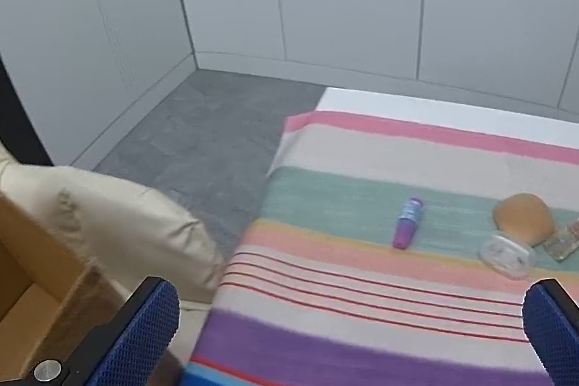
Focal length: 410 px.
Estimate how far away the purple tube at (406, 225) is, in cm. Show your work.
Real span ≈ 5.4 cm
Edges: (400, 250), (414, 198)
Span in pixels = sqrt((414 - 400)^2 + (250 - 198)^2) = 54 px
Distance from the camera = focal length * real span / span in pixels = 410 * 5.4 / 54 = 41.0 cm
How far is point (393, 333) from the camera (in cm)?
32.7
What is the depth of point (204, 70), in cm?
157.1
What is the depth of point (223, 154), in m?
1.199
